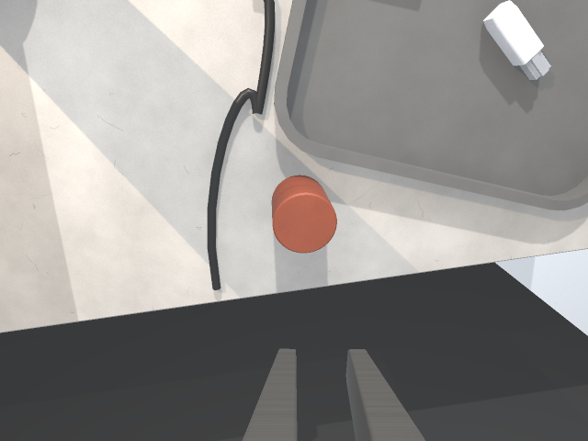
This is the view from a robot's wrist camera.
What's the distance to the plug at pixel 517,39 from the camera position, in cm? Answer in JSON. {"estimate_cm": 22.7}
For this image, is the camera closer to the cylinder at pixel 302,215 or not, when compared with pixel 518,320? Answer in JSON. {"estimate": true}
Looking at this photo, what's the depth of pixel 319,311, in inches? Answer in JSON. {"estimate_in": 33.3}
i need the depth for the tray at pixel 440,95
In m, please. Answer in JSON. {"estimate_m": 0.248}
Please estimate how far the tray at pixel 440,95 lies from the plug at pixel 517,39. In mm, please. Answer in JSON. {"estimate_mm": 53}
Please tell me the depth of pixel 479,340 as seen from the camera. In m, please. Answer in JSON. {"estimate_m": 0.699}
